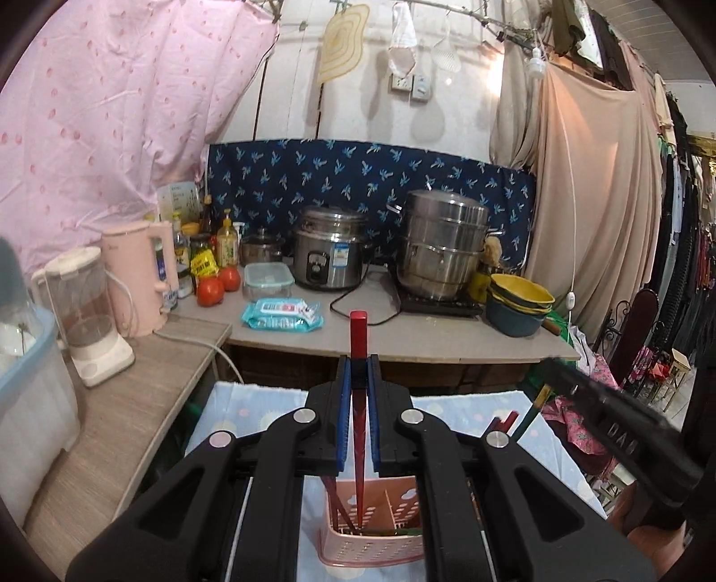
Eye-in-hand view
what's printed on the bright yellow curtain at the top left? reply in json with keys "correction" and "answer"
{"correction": "the curtain at the top left is pink, not yellow", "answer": "small darker pink spots"}
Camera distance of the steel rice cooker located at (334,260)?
85.4 centimeters
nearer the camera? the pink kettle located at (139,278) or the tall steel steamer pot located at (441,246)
The pink kettle
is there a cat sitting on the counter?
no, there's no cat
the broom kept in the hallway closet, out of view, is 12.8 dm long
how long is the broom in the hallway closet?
12.8 dm
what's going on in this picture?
a black gripper holds a thin red stick above a pink holder in a cluttered home kitchen, with pots and appliances on the counters and clothes hanging on the right.
